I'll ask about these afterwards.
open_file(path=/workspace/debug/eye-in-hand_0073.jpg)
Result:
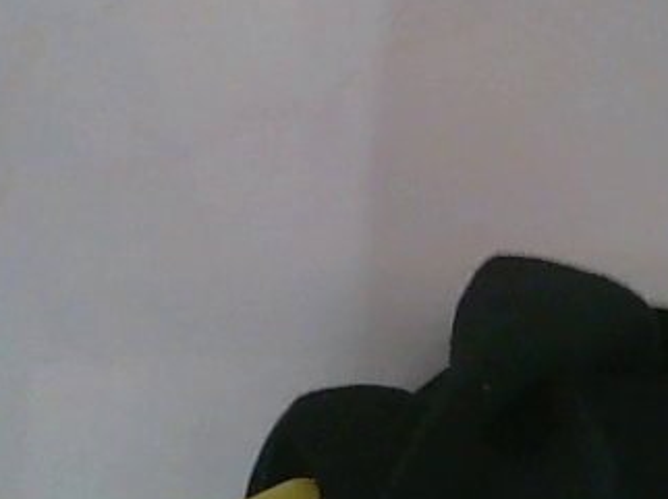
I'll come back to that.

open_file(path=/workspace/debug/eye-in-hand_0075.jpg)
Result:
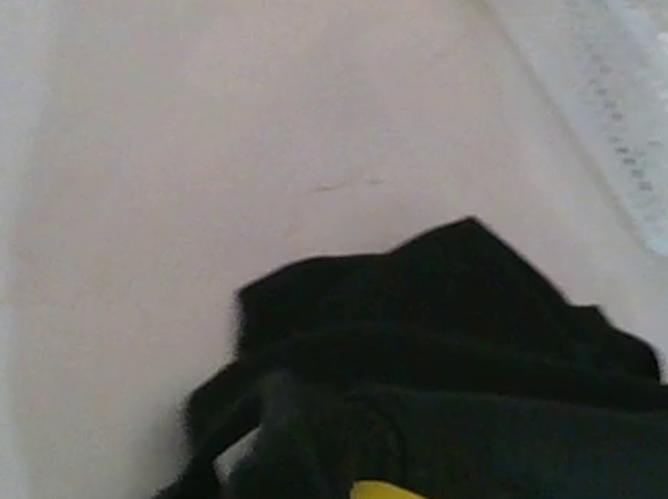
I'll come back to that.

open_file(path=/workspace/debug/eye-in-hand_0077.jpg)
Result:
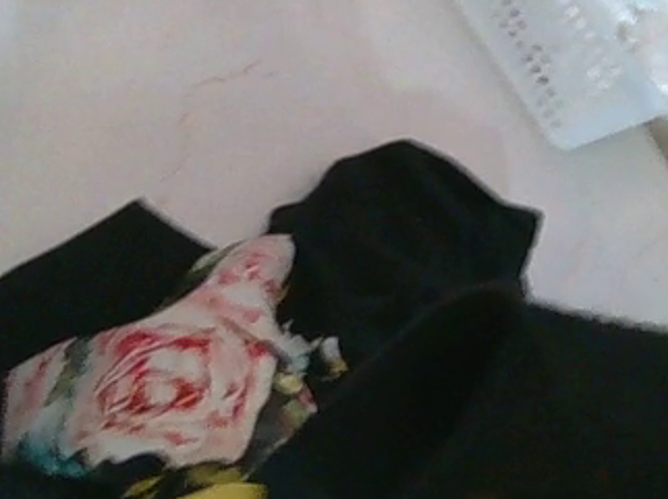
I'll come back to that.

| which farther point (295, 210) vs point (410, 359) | Point (295, 210). |
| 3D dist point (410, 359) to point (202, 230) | 0.321 m. |
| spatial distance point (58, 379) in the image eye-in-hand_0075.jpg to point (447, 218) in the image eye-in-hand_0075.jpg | 0.263 m. |
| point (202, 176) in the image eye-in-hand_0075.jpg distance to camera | 0.417 m. |
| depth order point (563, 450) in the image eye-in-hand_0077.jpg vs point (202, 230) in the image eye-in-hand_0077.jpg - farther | Point (202, 230) in the image eye-in-hand_0077.jpg. |
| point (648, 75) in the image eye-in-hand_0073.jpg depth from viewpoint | 0.310 m. |
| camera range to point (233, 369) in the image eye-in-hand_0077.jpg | 0.264 m. |
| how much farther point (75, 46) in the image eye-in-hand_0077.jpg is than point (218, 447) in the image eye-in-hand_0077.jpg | 0.174 m. |
